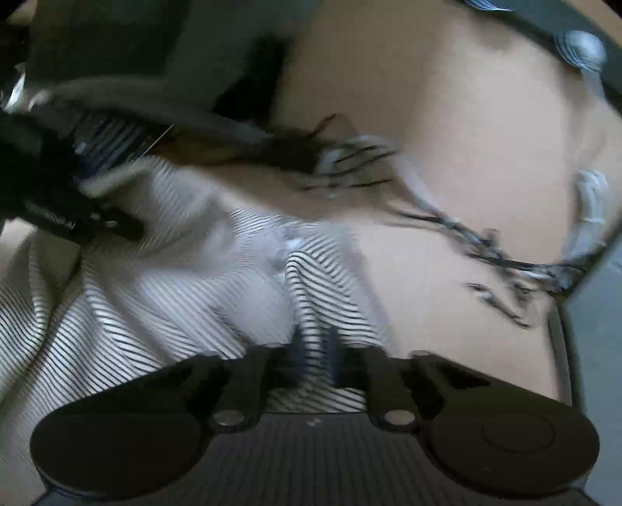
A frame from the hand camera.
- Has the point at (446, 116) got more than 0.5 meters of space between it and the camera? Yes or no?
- no
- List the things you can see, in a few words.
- Striped cloth, cables, black gripper, dark equipment, tan surface
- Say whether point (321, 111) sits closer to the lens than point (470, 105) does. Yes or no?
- no
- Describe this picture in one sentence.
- A black gripper is at a striped grey and white cloth on a tan surface, with tangled cables and some dark equipment behind it.
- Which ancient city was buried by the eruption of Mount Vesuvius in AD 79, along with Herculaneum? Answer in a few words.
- Pompeii
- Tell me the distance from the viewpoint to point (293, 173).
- roughly 0.36 meters
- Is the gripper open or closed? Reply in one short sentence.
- The gripper looks partly open, with a bit of cloth between its fingers.
